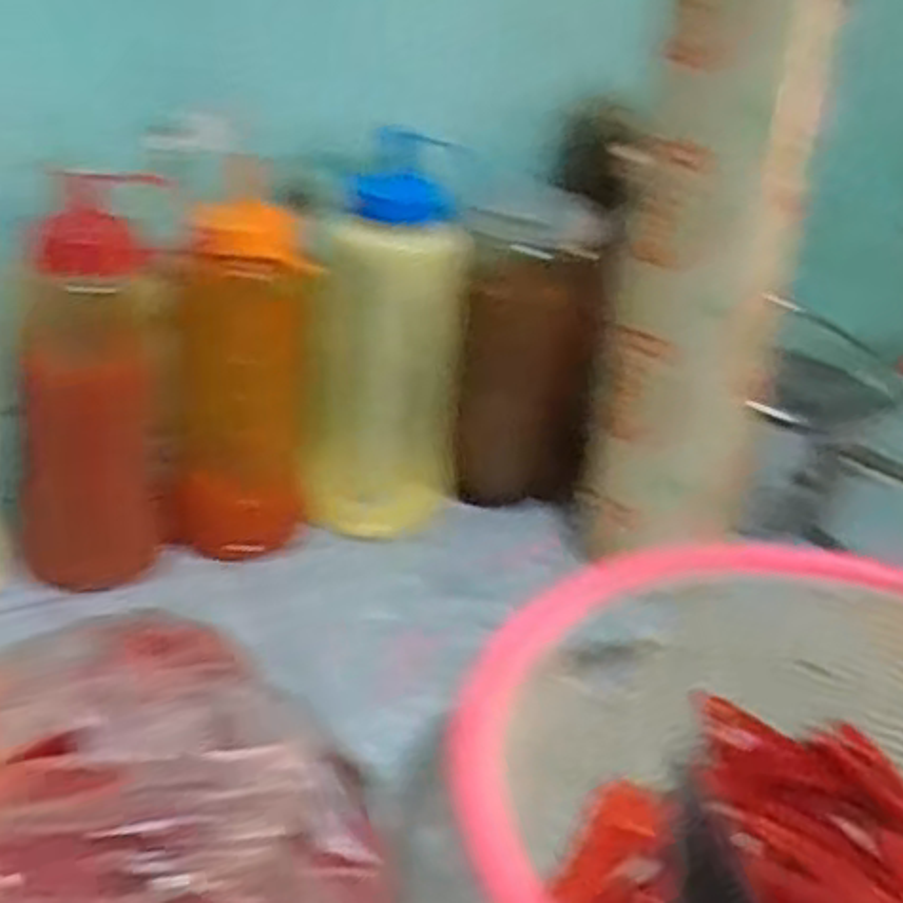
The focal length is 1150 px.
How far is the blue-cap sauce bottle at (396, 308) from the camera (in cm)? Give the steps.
Opposite edges: (402, 128), (370, 537)
Actual size ~ 25.7 cm
Apparent size = sqrt((402 - 370)**2 + (537 - 128)**2) = 410 px
Distance = focal length * actual size / apparent size = 1150 * 25.7 / 410 = 72.1 cm
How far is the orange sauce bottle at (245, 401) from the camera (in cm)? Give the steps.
Opposite edges: (252, 197), (231, 560)
Actual size ~ 21.6 cm
Apparent size = sqrt((252 - 231)**2 + (560 - 197)**2) = 364 px
Distance = focal length * actual size / apparent size = 1150 * 21.6 / 364 = 68.2 cm
